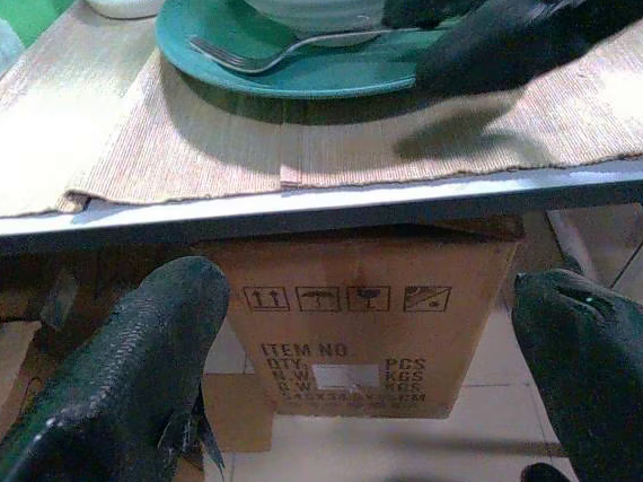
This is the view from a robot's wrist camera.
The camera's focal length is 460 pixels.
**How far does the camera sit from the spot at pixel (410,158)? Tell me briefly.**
The range from the camera to the spot at pixel (410,158) is 21.9 centimeters.

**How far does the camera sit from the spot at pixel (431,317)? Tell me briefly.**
The range from the camera to the spot at pixel (431,317) is 52.7 centimeters.

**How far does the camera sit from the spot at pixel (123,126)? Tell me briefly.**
The range from the camera to the spot at pixel (123,126) is 25.3 centimeters.

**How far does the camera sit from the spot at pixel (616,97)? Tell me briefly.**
The range from the camera to the spot at pixel (616,97) is 23.6 centimeters.

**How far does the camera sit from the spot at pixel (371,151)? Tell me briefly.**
The range from the camera to the spot at pixel (371,151) is 22.5 centimeters.

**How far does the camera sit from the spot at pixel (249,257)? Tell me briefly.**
The range from the camera to the spot at pixel (249,257) is 44.4 centimeters.

